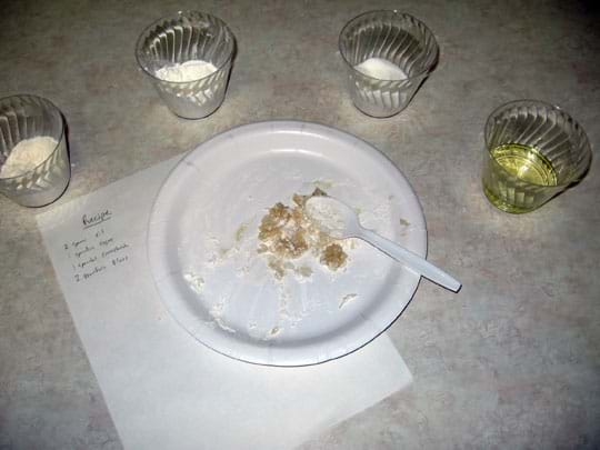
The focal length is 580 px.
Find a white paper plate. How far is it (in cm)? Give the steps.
Position in the image: (241, 275)
Endpoints: (148, 239), (426, 248)
Size in pixels = sqrt((426 - 148)^2 + (248 - 239)^2) = 278 px
Real size: about 20.9 cm
Depth = focal length * real size / size in pixels = 580 * 20.9 / 278 = 43.6 cm
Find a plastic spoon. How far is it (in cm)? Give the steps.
Position in the image: (352, 228)
Endpoints: (307, 201), (459, 288)
Size in pixels = sqrt((459 - 307)^2 + (288 - 201)^2) = 175 px
Real size: about 13.3 cm
Depth = focal length * real size / size in pixels = 580 * 13.3 / 175 = 44.1 cm
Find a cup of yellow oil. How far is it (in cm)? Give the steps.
Position in the image: (531, 155)
Endpoints: (495, 206), (563, 111)
Size in pixels = sqrt((563 - 495)^2 + (206 - 111)^2) = 117 px
Real size: about 9.2 cm
Depth = focal length * real size / size in pixels = 580 * 9.2 / 117 = 45.6 cm
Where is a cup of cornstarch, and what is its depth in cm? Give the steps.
Position in the image: (188, 61)
Endpoints: (176, 15), (203, 117)
Size in pixels = sqrt((203 - 176)^2 + (117 - 15)^2) = 106 px
Real size: about 9.2 cm
Depth = focal length * real size / size in pixels = 580 * 9.2 / 106 = 50.3 cm
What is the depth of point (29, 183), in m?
0.439
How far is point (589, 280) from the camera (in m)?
0.436
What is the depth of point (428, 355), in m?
0.412
